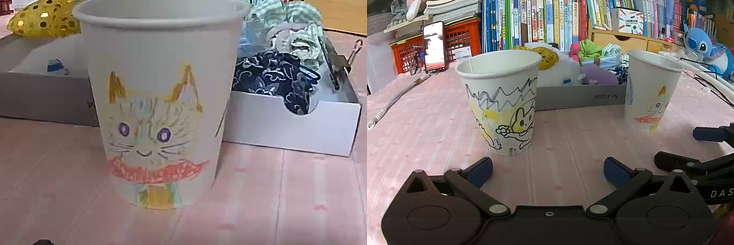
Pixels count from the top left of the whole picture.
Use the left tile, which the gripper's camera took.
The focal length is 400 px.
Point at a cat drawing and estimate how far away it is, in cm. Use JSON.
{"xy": [160, 102], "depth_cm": 15.3}
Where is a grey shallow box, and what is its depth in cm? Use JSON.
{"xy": [300, 129], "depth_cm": 22.4}
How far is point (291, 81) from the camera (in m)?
0.252
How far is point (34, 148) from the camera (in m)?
0.229
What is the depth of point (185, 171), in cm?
17.6
